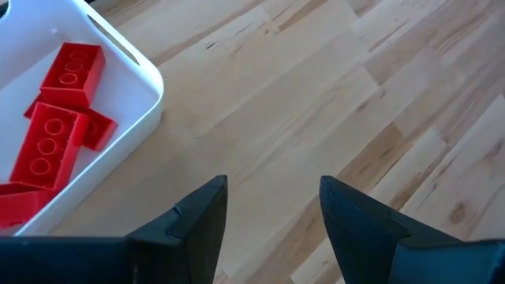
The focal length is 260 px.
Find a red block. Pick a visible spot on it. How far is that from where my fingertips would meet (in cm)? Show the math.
Where the fingertips would meet: pixel (278, 188), depth ≈ 11.0 cm
Red block: pixel (58, 125), depth ≈ 20.7 cm
Forward = object depth - fingertip depth = 20.7 - 11.0 = 9.7 cm
Right of the fingertips ≈ -17.0 cm
Down from the fingertips ≈ -3.5 cm
Distance = √(forward² + right² + down²) = √(9.7² + (-17.0)² + (-3.5)²) = 19.9 cm
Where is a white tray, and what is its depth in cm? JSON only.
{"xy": [41, 24], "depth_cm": 22.2}
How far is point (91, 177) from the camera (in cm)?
20.2
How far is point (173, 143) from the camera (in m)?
0.27
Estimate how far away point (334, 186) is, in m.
0.09
